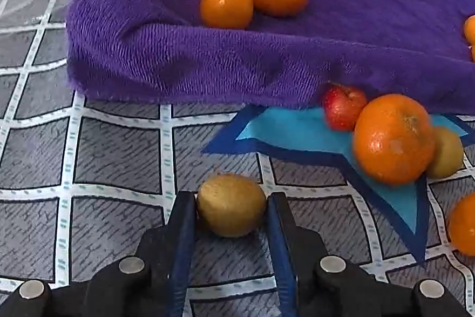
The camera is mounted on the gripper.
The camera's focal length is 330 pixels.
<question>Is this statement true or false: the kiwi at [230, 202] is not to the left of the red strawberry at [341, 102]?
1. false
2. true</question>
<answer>1</answer>
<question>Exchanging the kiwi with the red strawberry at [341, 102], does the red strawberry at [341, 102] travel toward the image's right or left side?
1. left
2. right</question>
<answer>1</answer>
